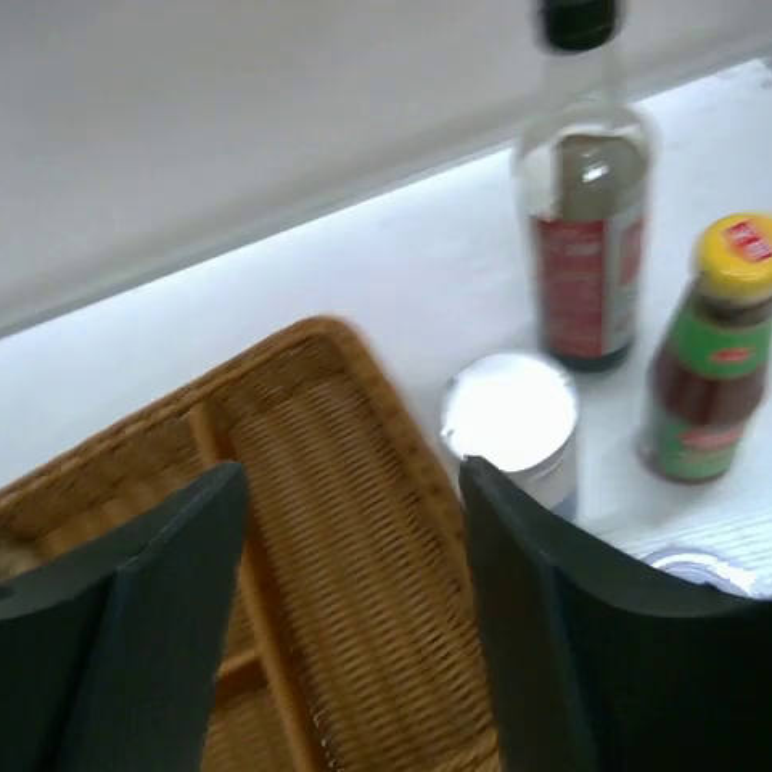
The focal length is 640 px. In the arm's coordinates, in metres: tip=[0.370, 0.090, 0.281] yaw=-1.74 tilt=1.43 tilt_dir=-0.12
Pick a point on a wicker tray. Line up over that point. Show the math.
Wicker tray: at (349, 671)
Going straight down, the gripper lands at: (508, 648)
Offset right in the picture ≈ -0.092 m
Offset up in the picture ≈ -0.008 m
Picture right, in the arm's axes = (cos(yaw), sin(yaw)) = (cos(-1.74), sin(-1.74)) = (-0.168, -0.986)
Picture up, in the arm's axes = (-sin(yaw), cos(yaw)) = (0.986, -0.168)
Move = offset right · picture right + offset up · picture up = -0.092 · (-0.168, -0.986) + (-0.008) · (0.986, -0.168) = (0.008, 0.092) m
Goal = tip + move = (0.370, 0.090) + (0.008, 0.092) = (0.378, 0.182) m
Length of the move = √(0.008² + 0.092²) = 0.092 m
Already lined up (within 0.02 m)? 0.092 ≥ 0.02, so no
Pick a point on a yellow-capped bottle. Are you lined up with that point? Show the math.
Yellow-capped bottle: at (708, 370)
Going straight down, the gripper lands at: (508, 648)
Offset right in the picture ≈ 0.112 m
Offset up in the picture ≈ 0.084 m
Picture right, in the arm's axes = (cos(yaw), sin(yaw)) = (cos(-1.74), sin(-1.74)) = (-0.168, -0.986)
Picture up, in the arm's axes = (-sin(yaw), cos(yaw)) = (0.986, -0.168)
Move = offset right · picture right + offset up · picture up = 0.112 · (-0.168, -0.986) + 0.084 · (0.986, -0.168) = (0.064, -0.125) m
Goal = tip + move = (0.370, 0.090) + (0.064, -0.125) = (0.434, -0.035) m
Length of the move = √(0.064² + (-0.125)²) = 0.140 m
Lined up (within 0.02 m)? 0.140 ≥ 0.02, so no
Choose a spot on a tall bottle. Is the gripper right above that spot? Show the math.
Tall bottle: at (583, 153)
Going straight down, the gripper lands at: (508, 648)
Offset right in the picture ≈ 0.080 m
Offset up in the picture ≈ 0.174 m
Picture right, in the arm's axes = (cos(yaw), sin(yaw)) = (cos(-1.74), sin(-1.74)) = (-0.168, -0.986)
Picture up, in the arm's axes = (-sin(yaw), cos(yaw)) = (0.986, -0.168)
Move = offset right · picture right + offset up · picture up = 0.080 · (-0.168, -0.986) + 0.174 · (0.986, -0.168) = (0.158, -0.108) m
Goal = tip + move = (0.370, 0.090) + (0.158, -0.108) = (0.528, -0.018) m
Length of the move = √(0.158² + (-0.108)²) = 0.191 m
Lined up (within 0.02 m)? 0.191 ≥ 0.02, so no
